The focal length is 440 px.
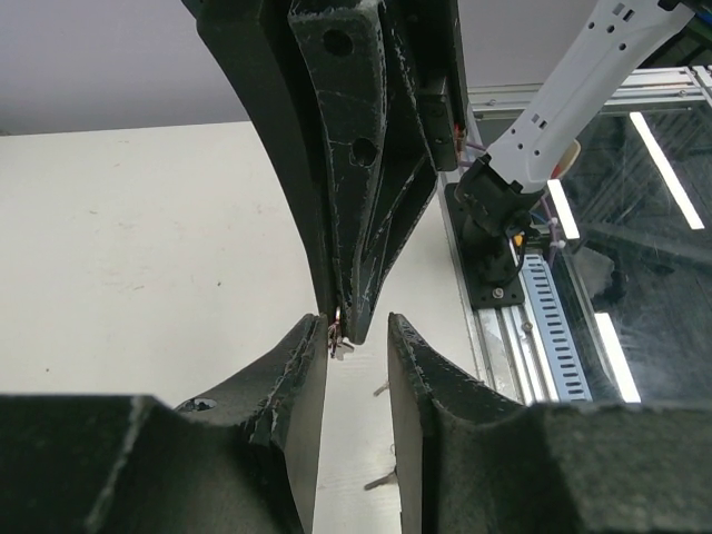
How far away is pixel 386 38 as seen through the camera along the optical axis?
113 millimetres

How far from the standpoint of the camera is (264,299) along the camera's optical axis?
558 millimetres

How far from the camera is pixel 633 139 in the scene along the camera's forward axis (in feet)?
2.31

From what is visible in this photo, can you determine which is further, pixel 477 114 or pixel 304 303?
pixel 477 114

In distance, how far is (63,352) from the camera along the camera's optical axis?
0.52m

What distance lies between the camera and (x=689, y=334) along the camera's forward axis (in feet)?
1.78

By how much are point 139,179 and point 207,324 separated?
0.883 feet

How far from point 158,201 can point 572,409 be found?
680mm

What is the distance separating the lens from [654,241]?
1.996ft

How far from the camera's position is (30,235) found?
0.60m

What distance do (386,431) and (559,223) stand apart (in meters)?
0.38

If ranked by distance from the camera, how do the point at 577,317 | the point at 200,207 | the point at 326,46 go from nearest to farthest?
the point at 326,46, the point at 577,317, the point at 200,207

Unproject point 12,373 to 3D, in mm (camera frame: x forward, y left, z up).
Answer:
(510, 407, -120)

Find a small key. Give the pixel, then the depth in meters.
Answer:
[337,347], 0.178 meters

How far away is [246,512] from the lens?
0.189 feet

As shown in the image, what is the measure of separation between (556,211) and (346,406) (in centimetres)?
41.0

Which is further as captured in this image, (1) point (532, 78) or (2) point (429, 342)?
(1) point (532, 78)

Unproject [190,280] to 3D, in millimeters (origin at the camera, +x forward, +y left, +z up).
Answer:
(570, 217, -12)
